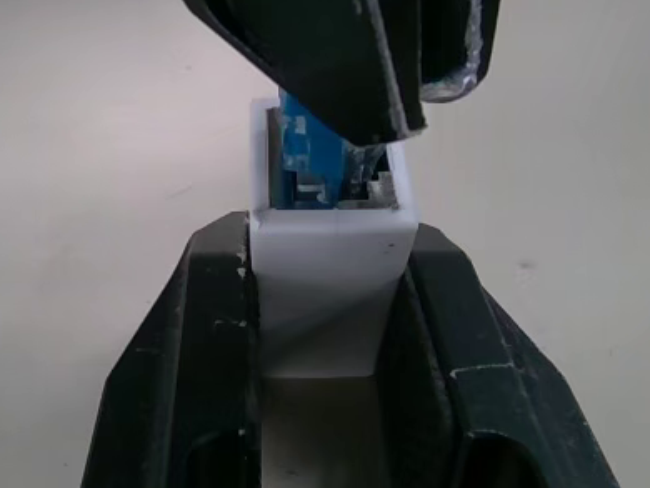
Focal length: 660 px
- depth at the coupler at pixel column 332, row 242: 2.9 in.
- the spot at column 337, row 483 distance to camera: 3.3 in.
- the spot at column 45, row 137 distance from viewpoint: 4.3 in.
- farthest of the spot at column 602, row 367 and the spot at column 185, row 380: The spot at column 602, row 367.
